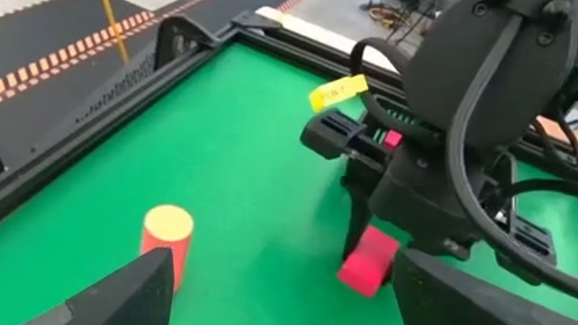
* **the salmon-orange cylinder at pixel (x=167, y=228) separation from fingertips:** 163 mm.
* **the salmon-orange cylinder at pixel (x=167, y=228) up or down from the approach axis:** Down.
